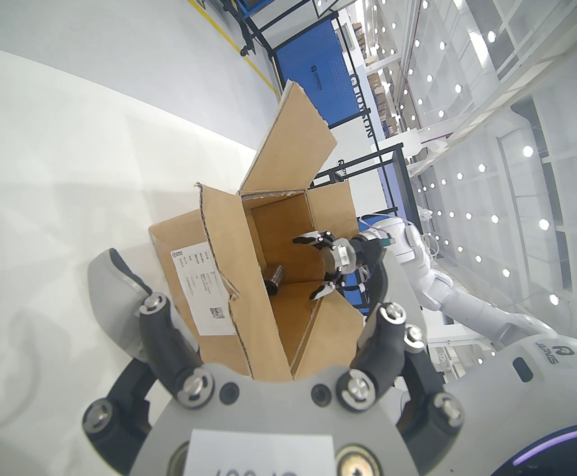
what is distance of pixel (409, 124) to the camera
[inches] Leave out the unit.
199.2

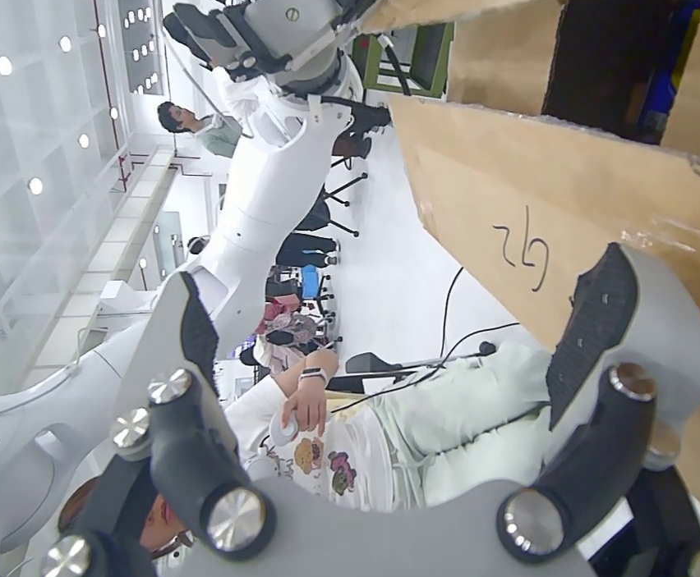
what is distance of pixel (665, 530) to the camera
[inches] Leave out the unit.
2.4

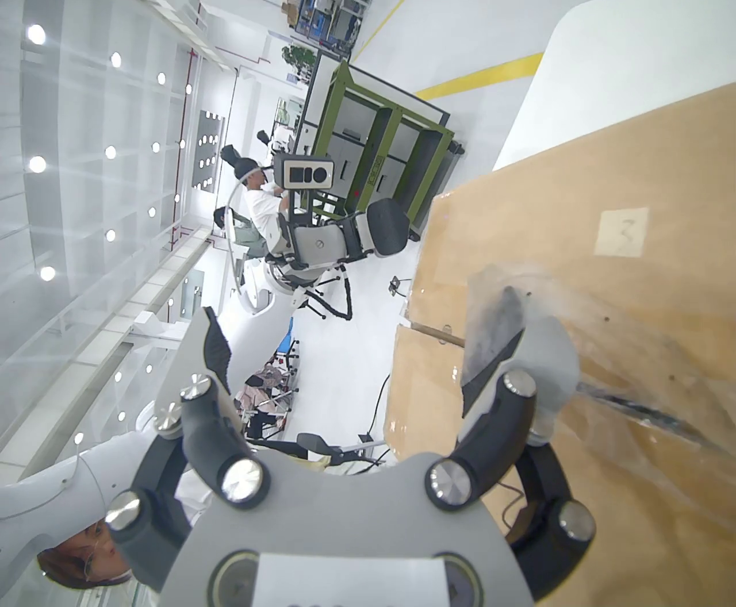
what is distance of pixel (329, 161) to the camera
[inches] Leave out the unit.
12.6

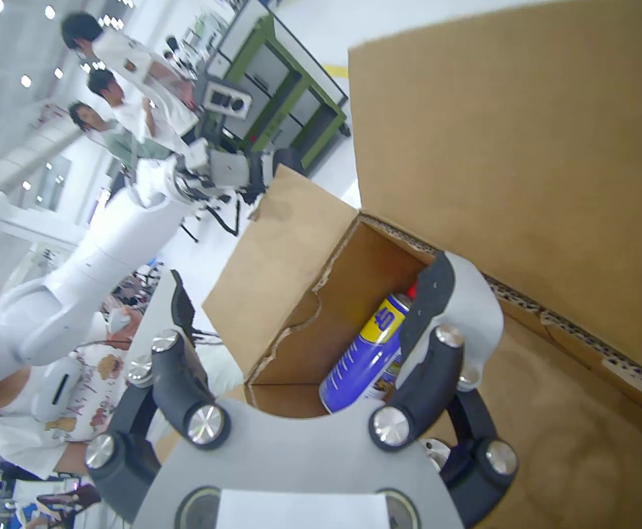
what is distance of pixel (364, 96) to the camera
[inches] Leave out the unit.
5.7

